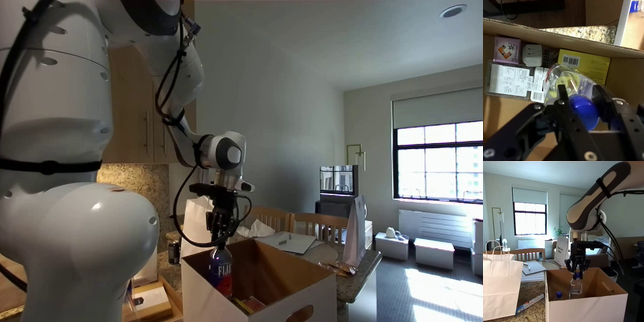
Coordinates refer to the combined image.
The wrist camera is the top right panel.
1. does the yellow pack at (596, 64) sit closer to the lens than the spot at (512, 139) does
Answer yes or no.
no
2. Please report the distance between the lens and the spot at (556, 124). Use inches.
4.8 inches
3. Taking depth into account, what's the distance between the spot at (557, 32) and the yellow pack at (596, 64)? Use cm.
14.3 centimetres
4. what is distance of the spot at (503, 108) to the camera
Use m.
0.475 metres
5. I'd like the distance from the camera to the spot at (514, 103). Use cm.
47.7 centimetres
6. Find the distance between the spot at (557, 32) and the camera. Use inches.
18.3 inches
